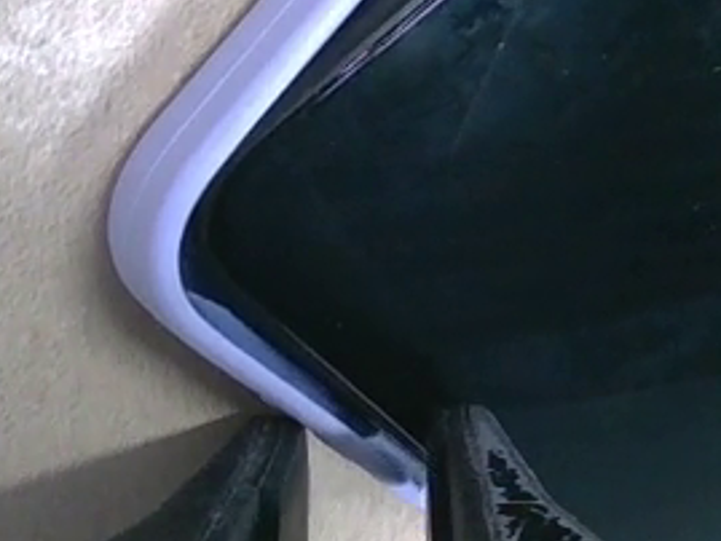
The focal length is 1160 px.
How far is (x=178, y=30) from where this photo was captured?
0.118 meters

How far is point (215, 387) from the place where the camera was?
143mm

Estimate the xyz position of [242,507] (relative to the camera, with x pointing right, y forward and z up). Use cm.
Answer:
(-1.1, 10.6, -2.2)

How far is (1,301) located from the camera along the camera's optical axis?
119 mm

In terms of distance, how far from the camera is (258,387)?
134 millimetres

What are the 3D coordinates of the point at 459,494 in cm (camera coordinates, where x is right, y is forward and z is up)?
(1.0, 10.9, -2.1)

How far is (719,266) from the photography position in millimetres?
160

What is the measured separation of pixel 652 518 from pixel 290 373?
8.0cm

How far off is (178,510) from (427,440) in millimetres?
49

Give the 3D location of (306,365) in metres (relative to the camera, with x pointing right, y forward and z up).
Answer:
(-0.006, 0.136, -0.011)

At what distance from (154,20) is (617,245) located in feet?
0.217

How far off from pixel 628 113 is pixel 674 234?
0.022 meters

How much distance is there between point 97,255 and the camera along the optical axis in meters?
0.124

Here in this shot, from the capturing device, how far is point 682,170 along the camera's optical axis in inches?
5.75

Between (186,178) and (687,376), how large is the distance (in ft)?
0.291

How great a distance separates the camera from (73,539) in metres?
0.139

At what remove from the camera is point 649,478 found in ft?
0.587

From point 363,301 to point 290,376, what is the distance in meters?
0.012
